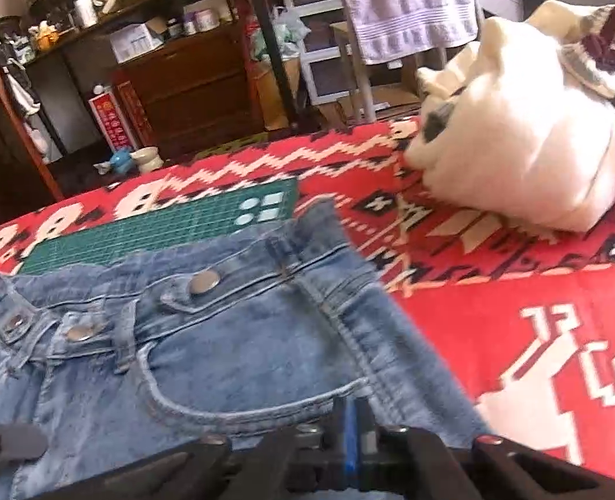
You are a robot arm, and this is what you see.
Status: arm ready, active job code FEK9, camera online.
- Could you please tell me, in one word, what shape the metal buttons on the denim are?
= Round
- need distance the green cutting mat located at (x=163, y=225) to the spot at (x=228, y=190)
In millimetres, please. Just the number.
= 62
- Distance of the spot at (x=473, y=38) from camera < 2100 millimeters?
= Yep.
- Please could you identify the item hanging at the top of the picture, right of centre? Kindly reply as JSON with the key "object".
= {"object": "light purple towel"}
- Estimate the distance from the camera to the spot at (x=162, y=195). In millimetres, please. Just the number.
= 396
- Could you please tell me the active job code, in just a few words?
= Job code FEK9
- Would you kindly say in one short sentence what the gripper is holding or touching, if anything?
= The gripper is right by the blue denim garment, but it doesn't clearly appear to be holding anything.
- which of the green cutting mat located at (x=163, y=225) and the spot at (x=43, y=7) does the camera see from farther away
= spot at (x=43, y=7)
